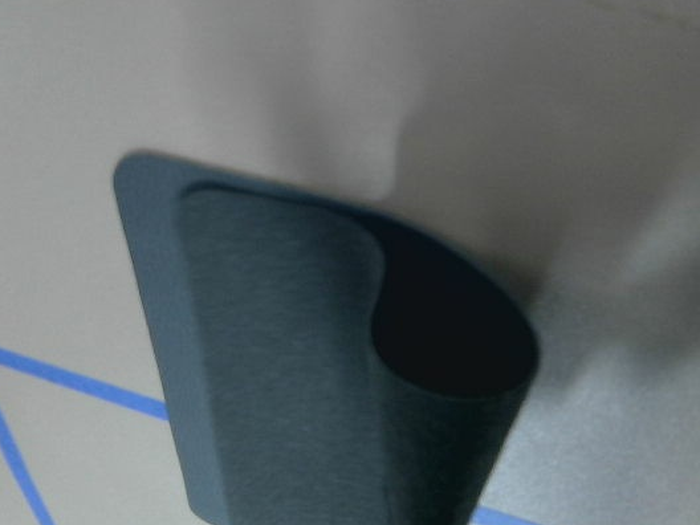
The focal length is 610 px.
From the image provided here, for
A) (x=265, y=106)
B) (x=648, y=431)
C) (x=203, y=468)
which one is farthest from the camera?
(x=203, y=468)

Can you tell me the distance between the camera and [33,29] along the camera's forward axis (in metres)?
0.117

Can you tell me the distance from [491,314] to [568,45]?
56 mm

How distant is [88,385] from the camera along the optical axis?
0.198 meters

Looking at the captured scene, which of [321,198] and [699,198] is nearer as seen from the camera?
[699,198]

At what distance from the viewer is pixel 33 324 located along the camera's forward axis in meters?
0.186

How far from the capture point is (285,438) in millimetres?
171

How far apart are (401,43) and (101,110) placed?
2.60 inches

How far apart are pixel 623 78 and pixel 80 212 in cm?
12.2

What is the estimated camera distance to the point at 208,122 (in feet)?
0.389

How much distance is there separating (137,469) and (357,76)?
0.587 ft

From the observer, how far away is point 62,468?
0.245 m

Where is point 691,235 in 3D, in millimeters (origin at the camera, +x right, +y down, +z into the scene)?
(57, -5, 102)

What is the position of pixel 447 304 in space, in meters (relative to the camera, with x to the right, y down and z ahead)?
(0.020, 0.008, 0.124)

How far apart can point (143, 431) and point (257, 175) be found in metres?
0.119

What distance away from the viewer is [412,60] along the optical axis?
9.7 cm

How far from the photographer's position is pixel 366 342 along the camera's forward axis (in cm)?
13.2

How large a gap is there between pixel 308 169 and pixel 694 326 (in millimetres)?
78

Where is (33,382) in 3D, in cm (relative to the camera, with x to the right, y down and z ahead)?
(-10.6, 4.0, 20.8)

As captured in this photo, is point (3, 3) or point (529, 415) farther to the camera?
point (529, 415)

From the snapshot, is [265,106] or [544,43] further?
[265,106]

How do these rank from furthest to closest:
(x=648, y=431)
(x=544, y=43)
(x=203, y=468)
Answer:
(x=203, y=468), (x=648, y=431), (x=544, y=43)

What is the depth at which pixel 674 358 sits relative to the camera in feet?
0.389
